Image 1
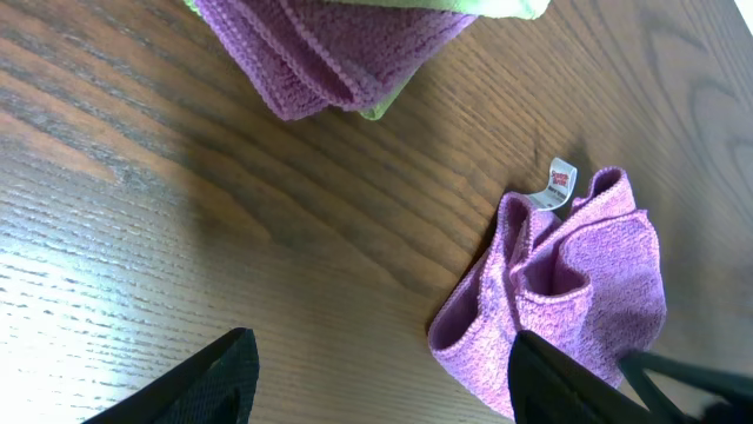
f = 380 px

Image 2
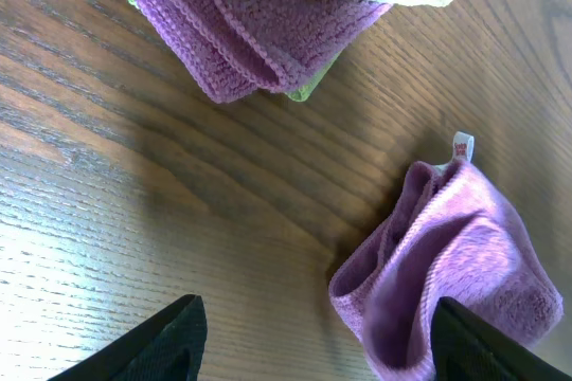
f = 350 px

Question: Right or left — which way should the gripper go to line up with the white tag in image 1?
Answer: Right.

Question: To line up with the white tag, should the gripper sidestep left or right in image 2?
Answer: Right.

